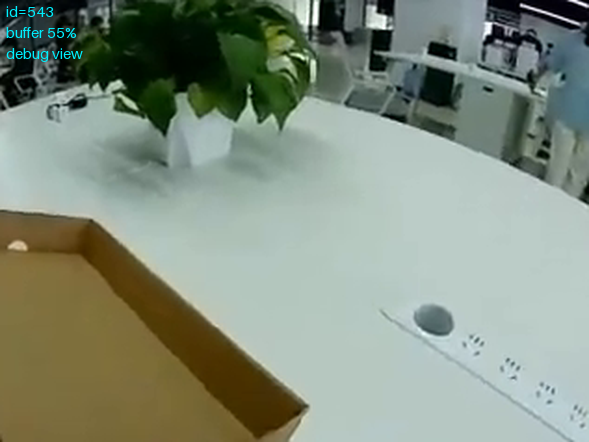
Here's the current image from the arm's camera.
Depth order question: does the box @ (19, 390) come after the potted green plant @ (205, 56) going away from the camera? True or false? false
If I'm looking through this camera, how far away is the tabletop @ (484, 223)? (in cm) 51.4
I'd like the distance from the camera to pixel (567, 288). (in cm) 39.9
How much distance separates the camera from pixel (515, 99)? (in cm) 249.5
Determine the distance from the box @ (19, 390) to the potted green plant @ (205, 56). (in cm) 45.7
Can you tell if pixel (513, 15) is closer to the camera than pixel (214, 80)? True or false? false
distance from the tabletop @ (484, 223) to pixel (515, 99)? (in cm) 259.7
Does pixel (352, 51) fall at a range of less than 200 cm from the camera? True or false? false
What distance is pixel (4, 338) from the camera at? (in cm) 18.7
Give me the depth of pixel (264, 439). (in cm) 17.8
